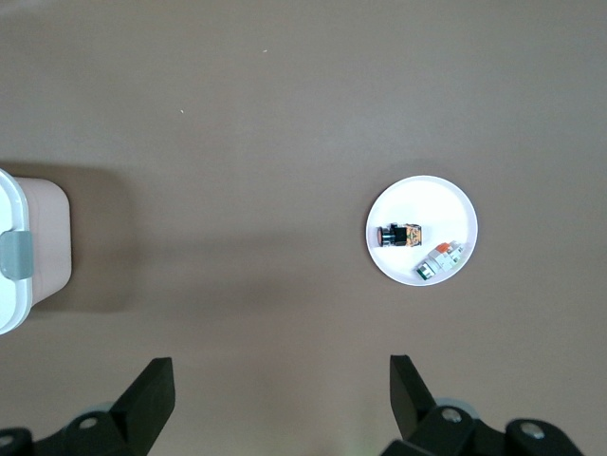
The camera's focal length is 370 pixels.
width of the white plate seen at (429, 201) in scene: 7.3 inches
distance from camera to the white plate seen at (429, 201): 24.3 inches
